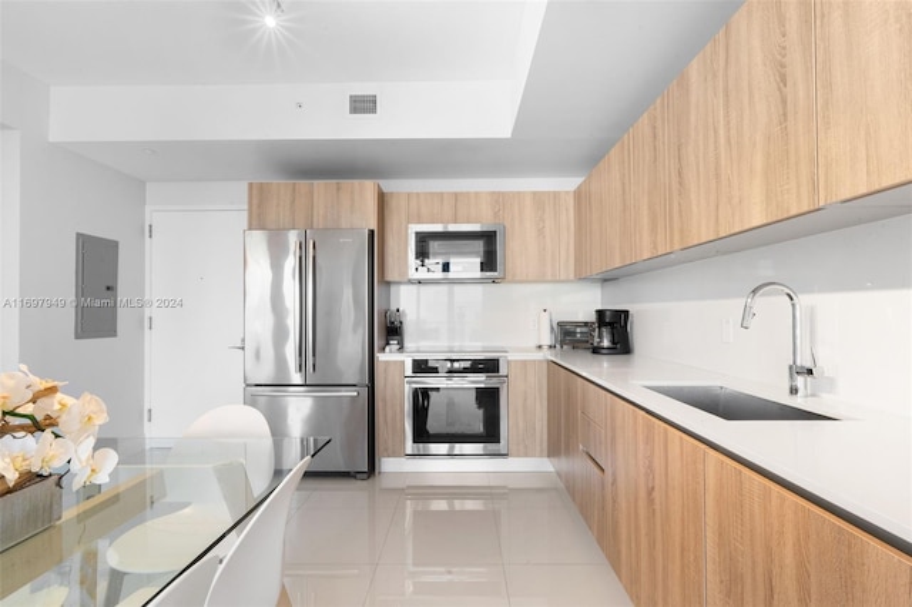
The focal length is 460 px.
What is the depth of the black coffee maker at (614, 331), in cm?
318.9
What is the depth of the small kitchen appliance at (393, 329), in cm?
378.1
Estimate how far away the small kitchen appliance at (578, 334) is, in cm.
374.6
